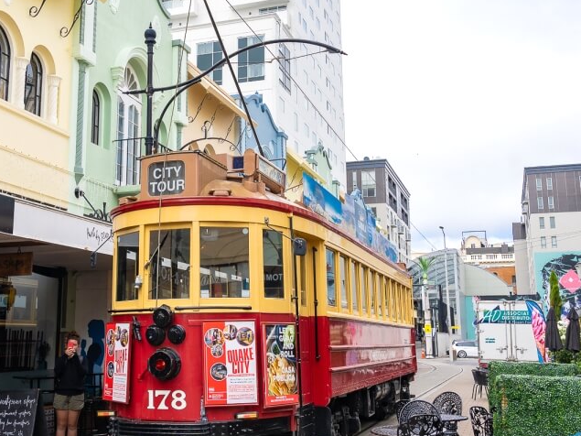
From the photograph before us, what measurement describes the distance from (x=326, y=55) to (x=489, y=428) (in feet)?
144

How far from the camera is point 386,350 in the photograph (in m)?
13.4

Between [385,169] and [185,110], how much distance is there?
6460 cm

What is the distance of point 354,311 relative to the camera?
35.0 ft

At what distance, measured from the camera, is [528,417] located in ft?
25.1

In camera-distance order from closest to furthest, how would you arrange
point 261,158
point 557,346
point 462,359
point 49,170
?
1. point 261,158
2. point 49,170
3. point 557,346
4. point 462,359

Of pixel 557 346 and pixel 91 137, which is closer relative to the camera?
pixel 91 137

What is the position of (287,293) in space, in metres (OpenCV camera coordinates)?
(-0.04, 0.85, 8.27)

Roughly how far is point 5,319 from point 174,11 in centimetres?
4208

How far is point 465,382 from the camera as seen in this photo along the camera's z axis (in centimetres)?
2717

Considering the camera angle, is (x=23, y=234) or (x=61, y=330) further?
(x=61, y=330)

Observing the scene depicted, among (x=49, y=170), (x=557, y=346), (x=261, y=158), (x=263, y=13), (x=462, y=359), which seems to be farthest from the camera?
(x=462, y=359)

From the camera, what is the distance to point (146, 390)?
7.58 meters

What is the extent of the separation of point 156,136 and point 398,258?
9224 millimetres

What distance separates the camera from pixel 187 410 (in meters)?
7.43

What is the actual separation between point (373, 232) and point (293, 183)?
1052cm

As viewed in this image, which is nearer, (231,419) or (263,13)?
(231,419)

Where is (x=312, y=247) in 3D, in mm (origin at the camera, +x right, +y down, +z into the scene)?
(266, 375, 9240)

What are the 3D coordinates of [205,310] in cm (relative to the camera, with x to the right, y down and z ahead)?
(-91, 99, 769)

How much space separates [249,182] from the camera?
9.13 m

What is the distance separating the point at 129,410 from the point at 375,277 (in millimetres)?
6077

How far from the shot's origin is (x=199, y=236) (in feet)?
26.2

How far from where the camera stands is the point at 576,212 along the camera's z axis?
83861mm
